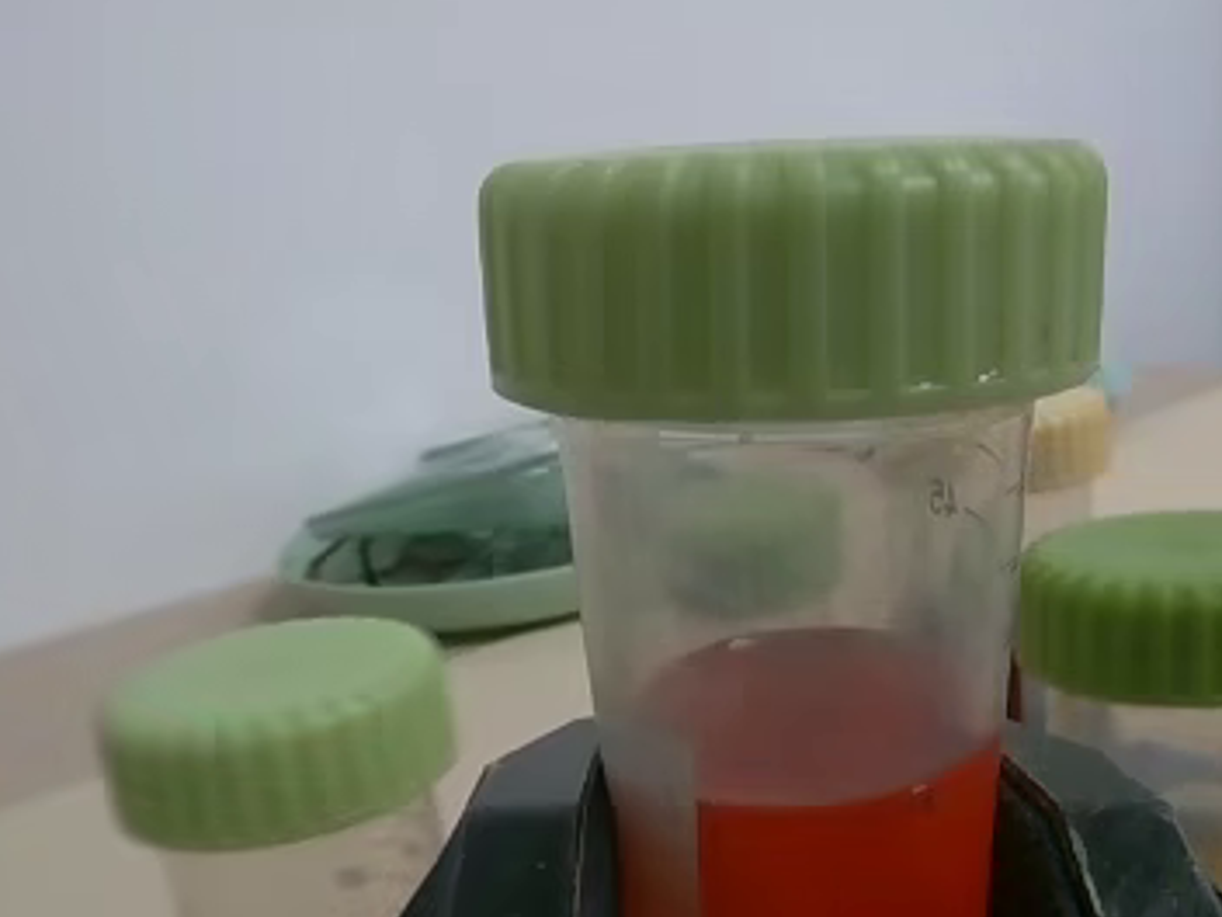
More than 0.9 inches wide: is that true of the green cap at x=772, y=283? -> No.
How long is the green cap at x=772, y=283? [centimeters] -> 3.2 centimeters.
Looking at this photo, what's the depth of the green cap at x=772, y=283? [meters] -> 0.063 meters.
